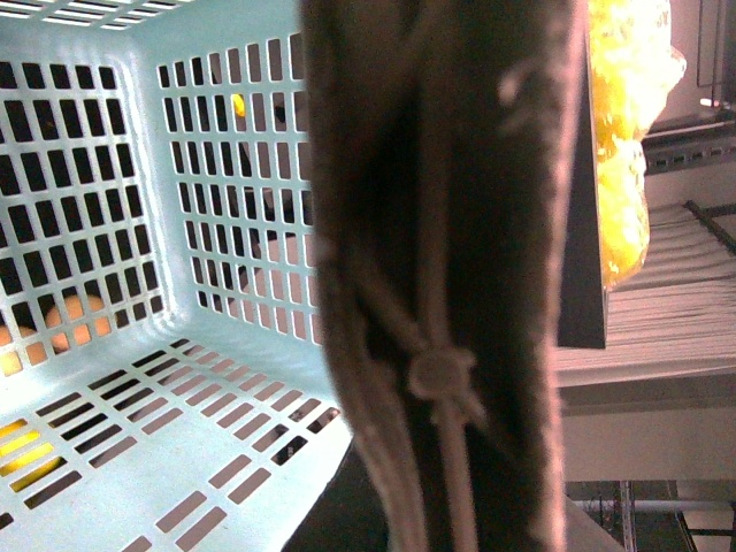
camera range to the surface at (321, 515)	5.9cm.
the surface at (345, 510) z distance from camera	6.0cm.
3D distance between the surface at (321, 515) and the surface at (345, 510)	0.3cm.
